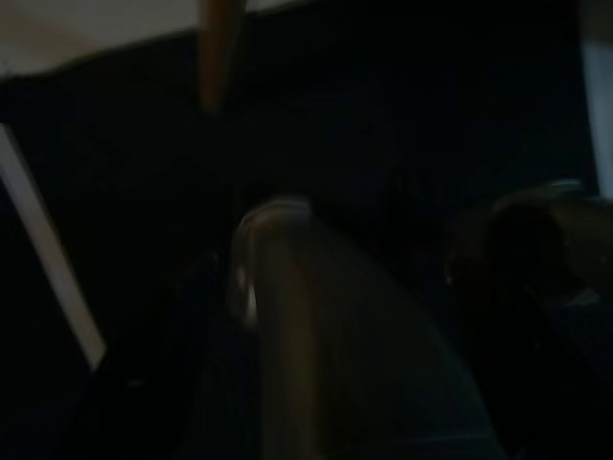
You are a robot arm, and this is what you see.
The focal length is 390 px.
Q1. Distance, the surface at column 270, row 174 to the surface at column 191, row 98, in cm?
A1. Approximately 14.7 centimetres.

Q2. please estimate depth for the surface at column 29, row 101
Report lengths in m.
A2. Around 0.494 metres.

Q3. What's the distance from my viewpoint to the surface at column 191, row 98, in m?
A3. Its depth is about 0.522 metres.

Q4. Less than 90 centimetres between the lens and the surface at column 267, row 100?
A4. yes

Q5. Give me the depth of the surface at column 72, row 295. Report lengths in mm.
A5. It's roughly 544 millimetres from the lens.

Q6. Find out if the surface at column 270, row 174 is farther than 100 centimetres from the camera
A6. no

